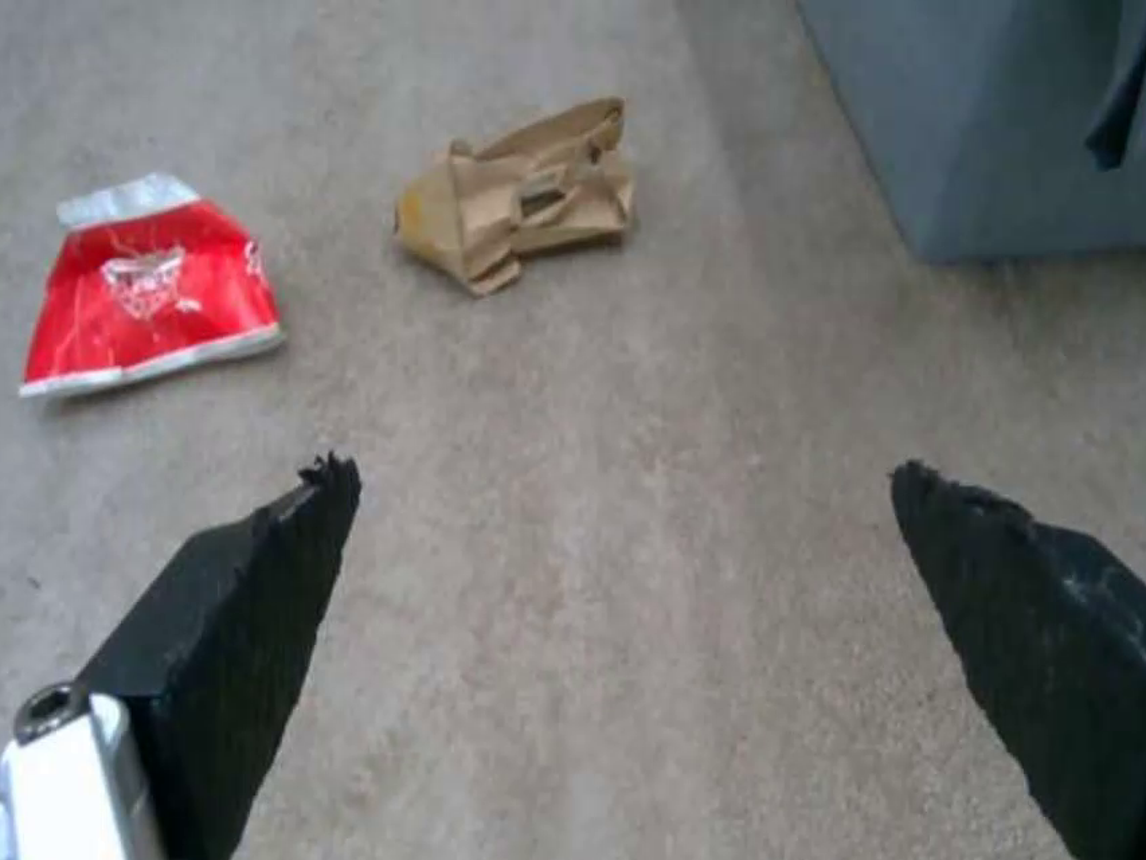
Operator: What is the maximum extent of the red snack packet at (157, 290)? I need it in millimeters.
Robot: 140
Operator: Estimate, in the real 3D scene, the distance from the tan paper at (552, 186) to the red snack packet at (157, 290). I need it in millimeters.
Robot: 270
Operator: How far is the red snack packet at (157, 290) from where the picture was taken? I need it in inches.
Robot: 16.8
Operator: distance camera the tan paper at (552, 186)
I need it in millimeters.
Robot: 470
